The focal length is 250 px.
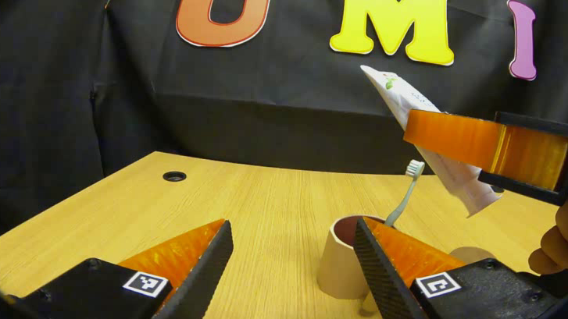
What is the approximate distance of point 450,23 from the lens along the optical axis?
0.472 m

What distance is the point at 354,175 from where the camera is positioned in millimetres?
595

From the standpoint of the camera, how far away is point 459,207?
16.76 inches

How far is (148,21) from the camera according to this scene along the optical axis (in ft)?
1.698

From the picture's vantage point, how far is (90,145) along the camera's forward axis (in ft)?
1.909

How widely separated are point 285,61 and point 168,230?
47.7cm

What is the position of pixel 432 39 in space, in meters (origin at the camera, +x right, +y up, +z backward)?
(0.390, 0.345, -0.497)

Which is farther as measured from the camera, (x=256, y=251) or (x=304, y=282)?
(x=256, y=251)

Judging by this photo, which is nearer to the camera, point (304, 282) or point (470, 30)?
point (304, 282)

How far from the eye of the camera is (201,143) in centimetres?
62.7

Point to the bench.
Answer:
(238,211)

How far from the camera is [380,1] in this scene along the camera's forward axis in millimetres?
481

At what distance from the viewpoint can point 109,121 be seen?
0.617 metres

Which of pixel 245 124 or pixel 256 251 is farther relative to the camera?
pixel 245 124

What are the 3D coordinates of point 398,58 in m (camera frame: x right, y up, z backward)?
(0.285, 0.280, -0.526)

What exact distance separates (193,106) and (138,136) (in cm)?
21.9

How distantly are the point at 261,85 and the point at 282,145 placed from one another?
17.4cm

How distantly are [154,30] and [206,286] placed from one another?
708 mm

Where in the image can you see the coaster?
(474, 254)
